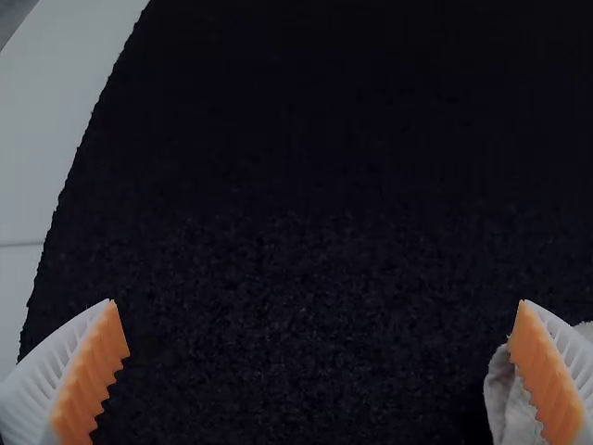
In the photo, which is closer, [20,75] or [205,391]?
[205,391]

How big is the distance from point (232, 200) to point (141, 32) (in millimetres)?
217

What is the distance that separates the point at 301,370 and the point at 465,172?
0.142 metres

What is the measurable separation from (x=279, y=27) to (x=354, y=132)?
0.132 meters

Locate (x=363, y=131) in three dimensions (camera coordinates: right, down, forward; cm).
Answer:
(2.4, -5.9, 29.5)

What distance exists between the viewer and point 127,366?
0.217 metres

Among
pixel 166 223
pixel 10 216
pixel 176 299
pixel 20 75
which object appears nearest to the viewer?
pixel 176 299

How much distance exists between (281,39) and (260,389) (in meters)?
0.256

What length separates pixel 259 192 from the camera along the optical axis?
272 millimetres

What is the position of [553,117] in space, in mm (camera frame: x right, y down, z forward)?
(153, -76, 301)

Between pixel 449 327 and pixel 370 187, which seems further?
pixel 370 187

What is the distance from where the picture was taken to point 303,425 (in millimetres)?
201

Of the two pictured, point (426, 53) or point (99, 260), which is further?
point (426, 53)

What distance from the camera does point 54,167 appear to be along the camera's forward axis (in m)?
0.314

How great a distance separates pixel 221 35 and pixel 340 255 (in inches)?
8.58

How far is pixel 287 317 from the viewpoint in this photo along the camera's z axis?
0.230 metres

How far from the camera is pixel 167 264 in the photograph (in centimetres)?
24.8

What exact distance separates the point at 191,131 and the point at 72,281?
119 millimetres

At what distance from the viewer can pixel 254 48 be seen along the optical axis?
35.0 cm

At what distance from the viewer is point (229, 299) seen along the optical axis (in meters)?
0.236

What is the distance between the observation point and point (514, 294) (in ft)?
0.758

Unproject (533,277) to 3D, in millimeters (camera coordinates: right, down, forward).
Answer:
(105, 23, 236)

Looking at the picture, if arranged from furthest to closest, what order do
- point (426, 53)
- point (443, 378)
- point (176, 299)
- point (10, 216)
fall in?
point (426, 53), point (10, 216), point (176, 299), point (443, 378)
